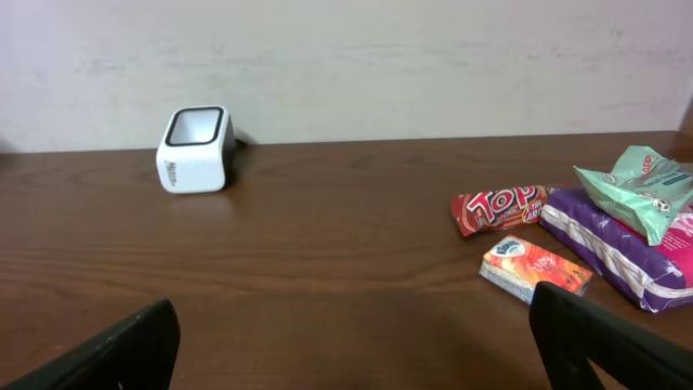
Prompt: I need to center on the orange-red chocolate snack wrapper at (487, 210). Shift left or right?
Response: right

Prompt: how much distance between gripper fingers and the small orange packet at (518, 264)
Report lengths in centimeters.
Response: around 25.4 cm

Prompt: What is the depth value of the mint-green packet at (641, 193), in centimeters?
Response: around 29.1 cm

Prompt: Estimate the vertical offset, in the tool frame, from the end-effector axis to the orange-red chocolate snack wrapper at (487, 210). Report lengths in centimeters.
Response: down: 9.5 cm

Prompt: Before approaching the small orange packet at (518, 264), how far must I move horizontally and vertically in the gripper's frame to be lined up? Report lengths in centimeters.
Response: right: 14.8 cm, down: 10.8 cm

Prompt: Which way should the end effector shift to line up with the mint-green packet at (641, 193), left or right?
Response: right

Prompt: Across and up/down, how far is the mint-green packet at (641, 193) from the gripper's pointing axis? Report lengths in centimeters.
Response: right: 24.8 cm, down: 4.9 cm

